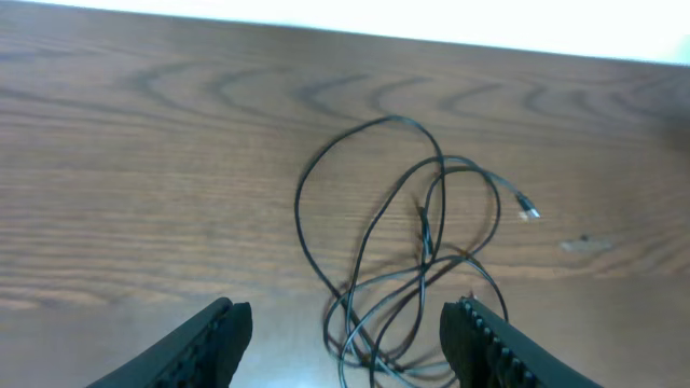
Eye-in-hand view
So how far away from us is the point at 177,95 in this picture? Roughly is fine. Spell it out.
Forty-two centimetres.
At what distance from the camera does the point at 223,170 appear? Roughly is fine. Spell it out.
Forty-one centimetres.
The point at 78,262 and the point at 163,39: which one is nearer to the camera?
The point at 78,262.
Say the depth of the point at 247,123. Roughly is fine. Spell it out.
Forty-three centimetres.
Work out how far the point at 33,142 is from the camera's viewpoint. Roughly is fine. Spell it out.
Thirty-eight centimetres.
Compute the depth of the point at 300,266 in camera coordinates. Roughly is fine. Spell it out.
Forty centimetres.
